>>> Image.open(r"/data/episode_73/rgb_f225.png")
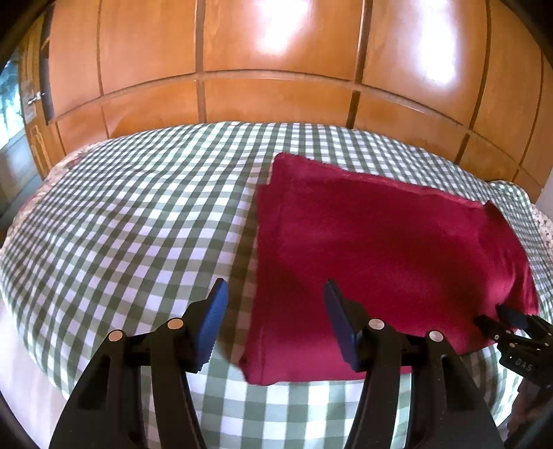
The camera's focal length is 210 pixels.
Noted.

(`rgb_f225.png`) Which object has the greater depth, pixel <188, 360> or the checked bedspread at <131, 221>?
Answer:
the checked bedspread at <131, 221>
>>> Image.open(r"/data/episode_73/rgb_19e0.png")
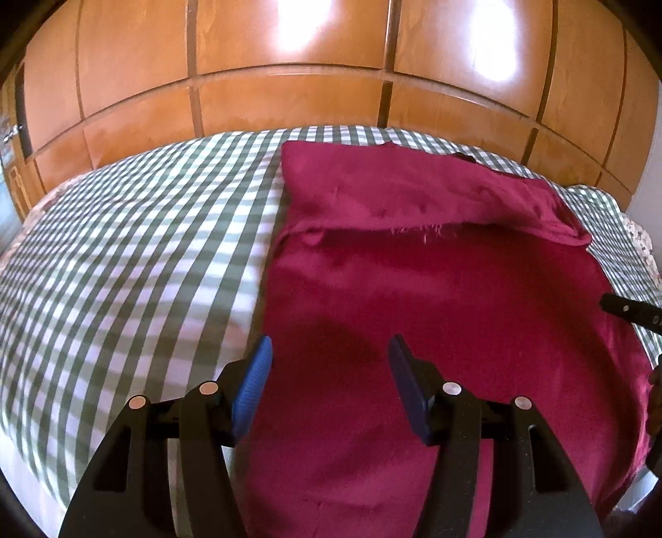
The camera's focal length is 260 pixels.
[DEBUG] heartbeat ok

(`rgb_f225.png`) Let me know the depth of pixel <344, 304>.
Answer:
3.5 inches
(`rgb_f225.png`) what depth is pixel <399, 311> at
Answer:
5.5 inches
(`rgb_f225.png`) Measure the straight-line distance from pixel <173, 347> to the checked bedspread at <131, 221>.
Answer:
8.9 inches
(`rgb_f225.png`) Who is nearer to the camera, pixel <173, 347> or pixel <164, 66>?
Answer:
pixel <173, 347>
